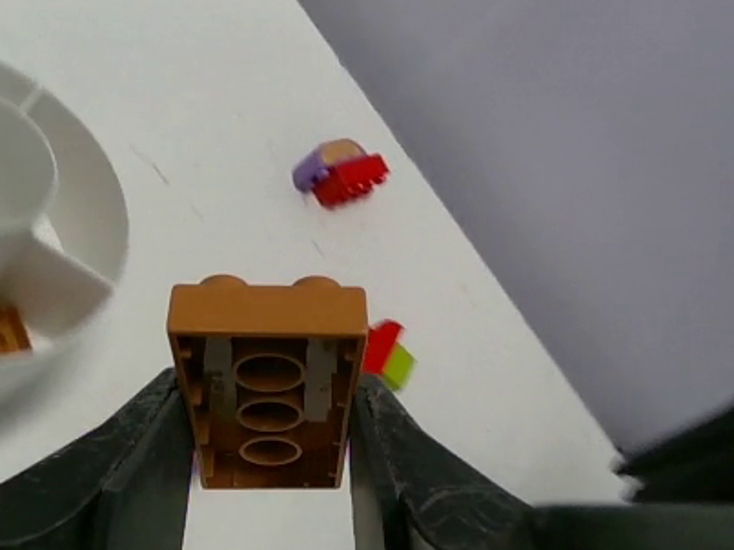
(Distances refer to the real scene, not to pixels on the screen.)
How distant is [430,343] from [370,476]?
49.8 cm

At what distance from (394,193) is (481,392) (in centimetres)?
19.0

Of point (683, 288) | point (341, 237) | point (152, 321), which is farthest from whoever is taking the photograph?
point (683, 288)

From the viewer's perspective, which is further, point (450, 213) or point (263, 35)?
point (450, 213)

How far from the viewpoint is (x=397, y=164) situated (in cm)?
67.7

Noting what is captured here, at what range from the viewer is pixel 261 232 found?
0.514 m

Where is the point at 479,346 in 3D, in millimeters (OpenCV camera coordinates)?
(97, 63, 635)

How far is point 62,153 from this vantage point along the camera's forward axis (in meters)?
0.332

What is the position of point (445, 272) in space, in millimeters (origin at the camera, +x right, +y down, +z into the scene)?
(69, -2, 650)

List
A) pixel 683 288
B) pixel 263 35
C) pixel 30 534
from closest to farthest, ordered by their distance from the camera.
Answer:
pixel 30 534 < pixel 263 35 < pixel 683 288

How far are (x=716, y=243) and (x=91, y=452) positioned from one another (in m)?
0.653

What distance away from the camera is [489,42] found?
2.226ft

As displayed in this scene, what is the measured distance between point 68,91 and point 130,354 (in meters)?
0.181

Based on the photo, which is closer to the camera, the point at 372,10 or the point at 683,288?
the point at 683,288

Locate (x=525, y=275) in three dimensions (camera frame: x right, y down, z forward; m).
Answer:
(0.159, 0.002, 0.745)

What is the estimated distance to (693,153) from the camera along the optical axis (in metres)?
0.633

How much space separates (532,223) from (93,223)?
48.7cm

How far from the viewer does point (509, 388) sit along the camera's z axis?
638mm

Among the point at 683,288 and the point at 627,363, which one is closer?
the point at 683,288

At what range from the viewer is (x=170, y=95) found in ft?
1.681

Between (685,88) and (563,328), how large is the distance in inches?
9.92

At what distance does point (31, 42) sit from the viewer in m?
0.447

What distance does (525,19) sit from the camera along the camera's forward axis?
0.657 meters
